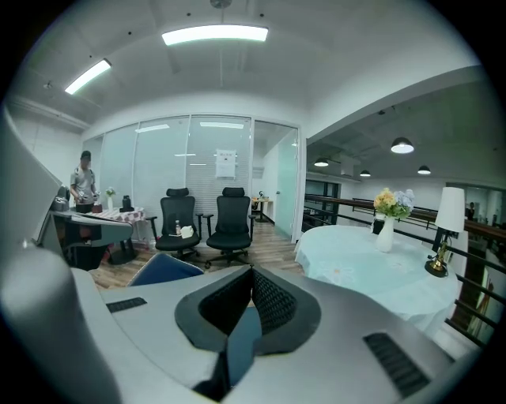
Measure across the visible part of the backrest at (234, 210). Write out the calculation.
Physical size ≈ 45.0 cm
Edges: (218, 209), (248, 211)
Size in the image = √((248 - 218)² + (211 - 209)²) = 30 px
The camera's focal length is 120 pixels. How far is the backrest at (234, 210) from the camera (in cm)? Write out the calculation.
Distance = focal length × physical size / size in the image = 120 × 45.0 / 30 = 180.0 cm
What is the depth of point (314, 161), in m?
4.49
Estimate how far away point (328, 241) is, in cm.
64.6
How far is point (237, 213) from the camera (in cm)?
175.1
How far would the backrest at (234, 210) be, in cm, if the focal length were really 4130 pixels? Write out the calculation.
Distance = focal length × physical size / size in the image = 4130 × 45.0 / 30 = 6195.0 cm
